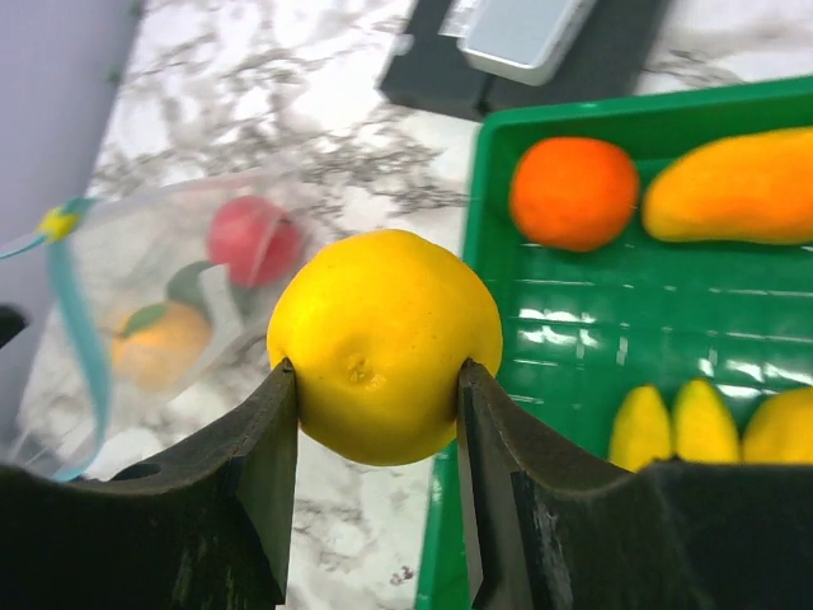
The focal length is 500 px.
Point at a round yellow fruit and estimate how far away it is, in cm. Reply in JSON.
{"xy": [385, 343], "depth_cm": 13.1}
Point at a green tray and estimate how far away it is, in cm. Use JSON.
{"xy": [559, 318], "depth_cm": 34.6}
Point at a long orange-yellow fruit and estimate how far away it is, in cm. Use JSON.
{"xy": [737, 184], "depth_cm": 26.3}
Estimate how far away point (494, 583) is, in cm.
9.2
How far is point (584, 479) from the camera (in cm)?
6.4
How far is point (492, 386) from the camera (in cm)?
11.8
